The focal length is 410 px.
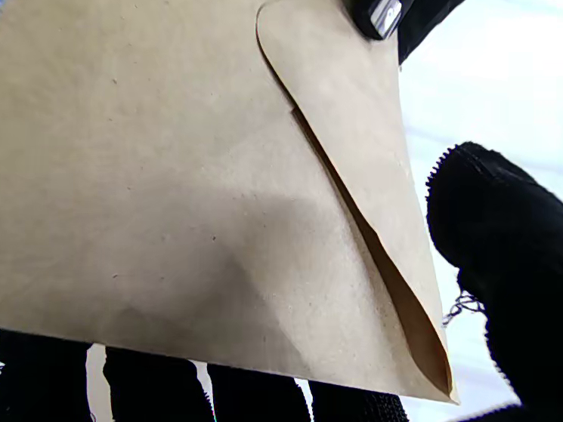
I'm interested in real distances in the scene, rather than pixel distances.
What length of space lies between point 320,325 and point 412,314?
0.032 m

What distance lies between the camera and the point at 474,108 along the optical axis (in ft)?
2.394

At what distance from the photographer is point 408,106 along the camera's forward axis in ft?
2.290

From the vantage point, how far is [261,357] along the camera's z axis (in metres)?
0.090

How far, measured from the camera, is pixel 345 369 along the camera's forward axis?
0.103 m

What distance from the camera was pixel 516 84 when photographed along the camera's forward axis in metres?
0.787

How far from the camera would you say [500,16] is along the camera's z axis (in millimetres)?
898

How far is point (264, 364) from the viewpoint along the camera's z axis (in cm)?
9.0

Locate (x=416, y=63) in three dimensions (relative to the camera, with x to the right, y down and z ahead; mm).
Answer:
(243, -267, 755)

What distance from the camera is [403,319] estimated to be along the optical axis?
0.387 feet

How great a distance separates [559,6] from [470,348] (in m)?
0.892

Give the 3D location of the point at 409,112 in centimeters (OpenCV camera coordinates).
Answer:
(20.9, -16.3, 69.1)

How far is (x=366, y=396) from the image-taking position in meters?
0.102

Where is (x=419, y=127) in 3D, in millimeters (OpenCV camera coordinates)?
(222, -135, 678)
